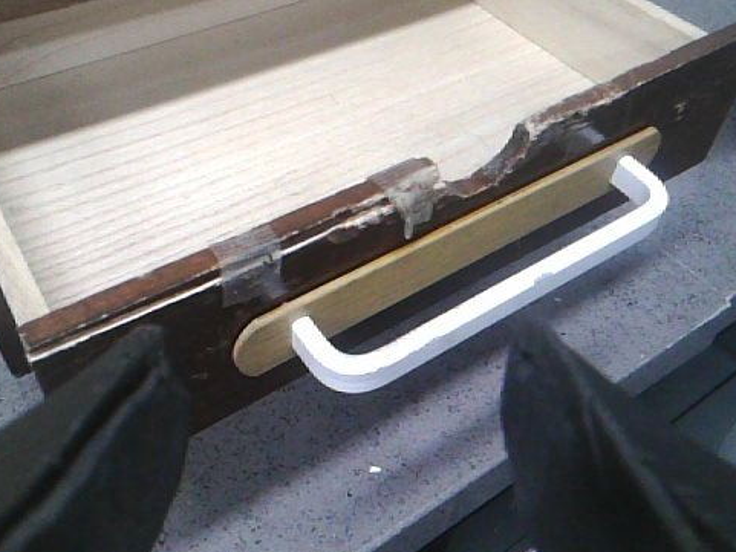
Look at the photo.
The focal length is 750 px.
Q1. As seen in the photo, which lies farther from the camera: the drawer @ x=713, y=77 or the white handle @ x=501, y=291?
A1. drawer

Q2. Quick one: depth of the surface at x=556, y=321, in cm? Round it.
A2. 44

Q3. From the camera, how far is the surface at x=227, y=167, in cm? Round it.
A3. 35

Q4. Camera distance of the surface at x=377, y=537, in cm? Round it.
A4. 36

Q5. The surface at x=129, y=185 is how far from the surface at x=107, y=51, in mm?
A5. 105

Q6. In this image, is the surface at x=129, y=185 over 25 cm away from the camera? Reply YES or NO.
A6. YES

